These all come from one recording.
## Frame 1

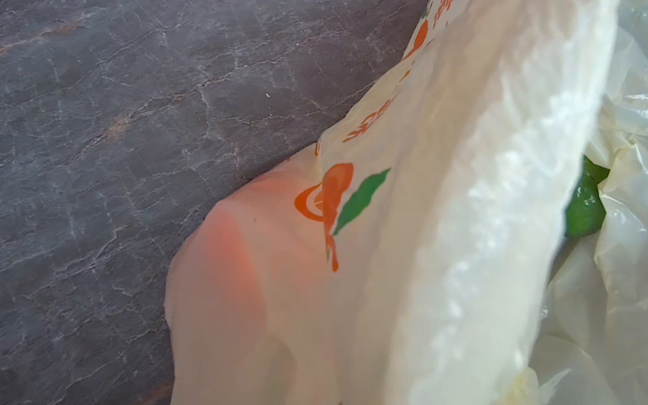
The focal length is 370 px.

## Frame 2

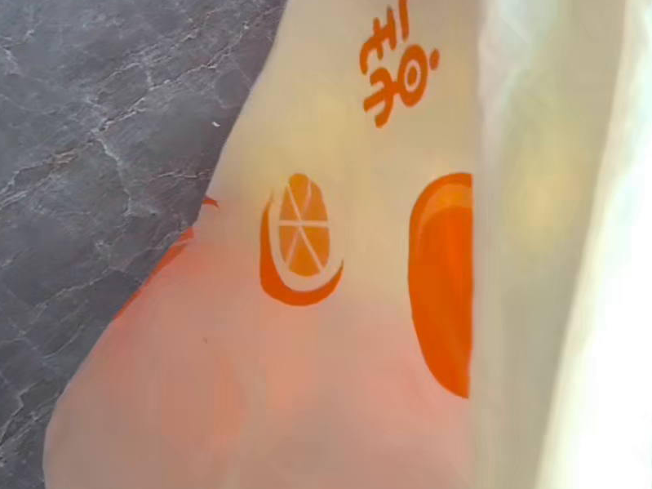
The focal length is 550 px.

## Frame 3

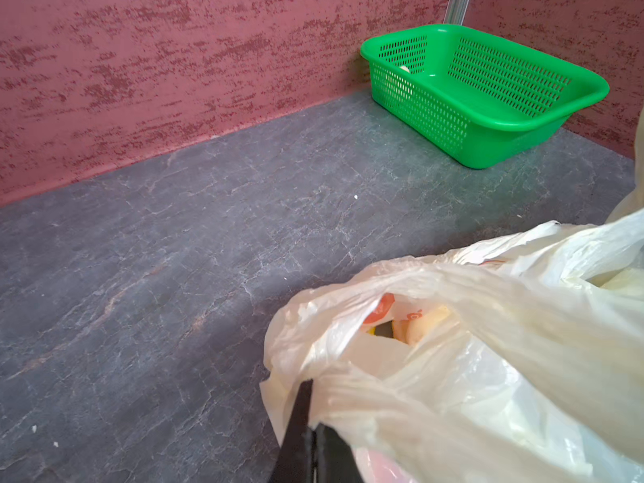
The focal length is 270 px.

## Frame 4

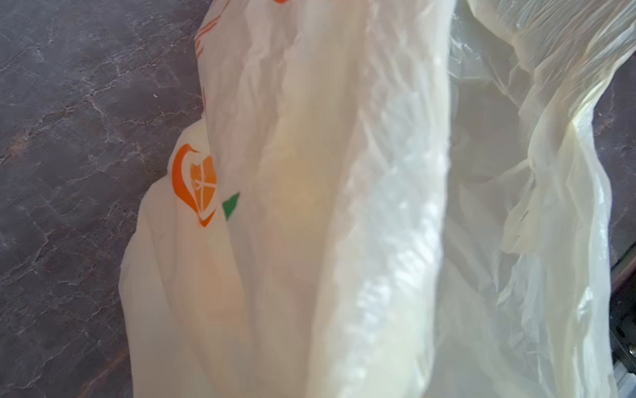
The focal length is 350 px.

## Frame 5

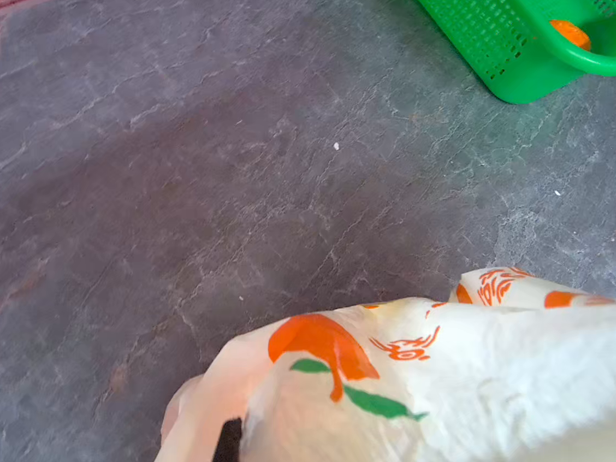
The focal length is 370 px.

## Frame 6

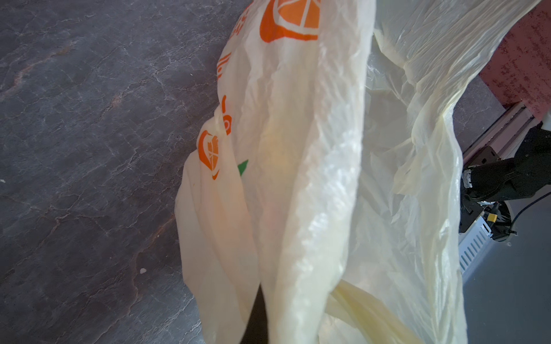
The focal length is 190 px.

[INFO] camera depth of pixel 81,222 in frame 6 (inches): 9
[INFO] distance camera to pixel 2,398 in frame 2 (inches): 11
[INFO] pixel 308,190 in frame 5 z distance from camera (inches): 14
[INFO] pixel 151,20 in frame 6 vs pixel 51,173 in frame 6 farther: pixel 151,20 in frame 6
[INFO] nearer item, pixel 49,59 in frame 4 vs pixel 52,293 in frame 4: pixel 52,293 in frame 4
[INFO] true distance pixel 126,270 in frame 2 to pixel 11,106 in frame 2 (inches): 4
